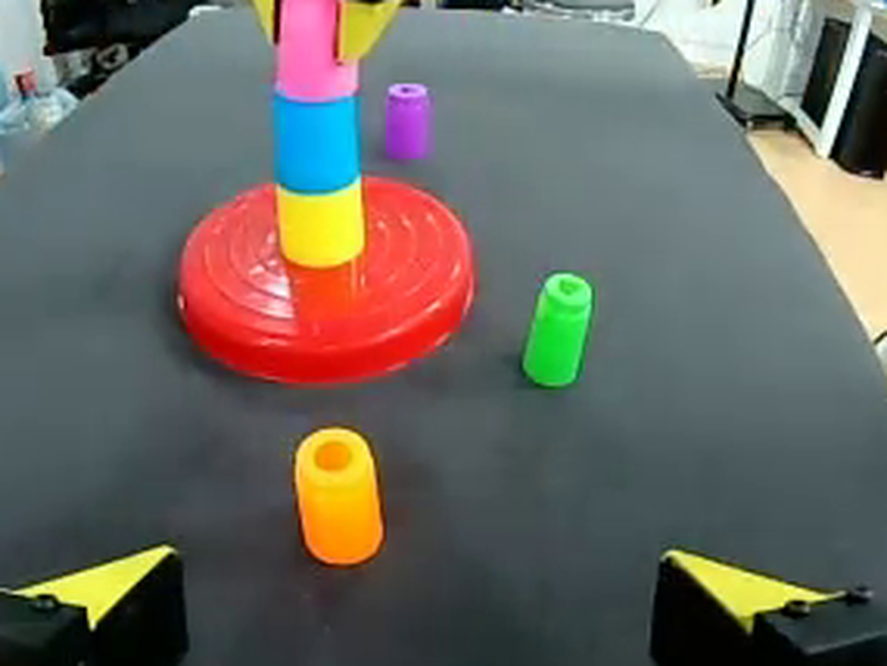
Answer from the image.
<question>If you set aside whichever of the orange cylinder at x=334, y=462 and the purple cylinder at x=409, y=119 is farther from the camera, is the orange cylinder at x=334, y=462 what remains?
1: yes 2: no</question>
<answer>1</answer>
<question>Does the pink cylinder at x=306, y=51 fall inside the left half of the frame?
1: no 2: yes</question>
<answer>2</answer>
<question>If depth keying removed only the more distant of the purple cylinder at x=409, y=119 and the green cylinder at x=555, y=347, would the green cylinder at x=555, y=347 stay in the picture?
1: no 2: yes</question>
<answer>2</answer>
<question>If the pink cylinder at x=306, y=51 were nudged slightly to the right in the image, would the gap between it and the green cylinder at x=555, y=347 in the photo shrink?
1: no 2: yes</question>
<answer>2</answer>
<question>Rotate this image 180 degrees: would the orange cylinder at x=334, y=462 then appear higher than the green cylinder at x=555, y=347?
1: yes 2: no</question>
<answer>1</answer>
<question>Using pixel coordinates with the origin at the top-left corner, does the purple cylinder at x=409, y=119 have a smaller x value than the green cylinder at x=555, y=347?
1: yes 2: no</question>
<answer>1</answer>
